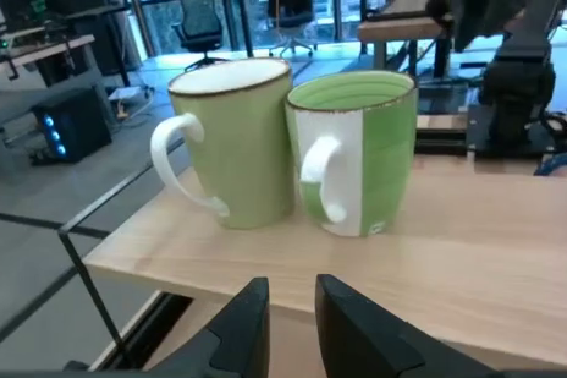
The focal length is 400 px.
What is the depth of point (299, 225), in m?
0.32
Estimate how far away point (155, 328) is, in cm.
44.1
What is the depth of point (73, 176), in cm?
305.5
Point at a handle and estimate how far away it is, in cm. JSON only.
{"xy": [326, 209], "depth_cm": 25.1}
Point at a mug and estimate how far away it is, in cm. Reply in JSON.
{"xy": [362, 195], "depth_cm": 26.7}
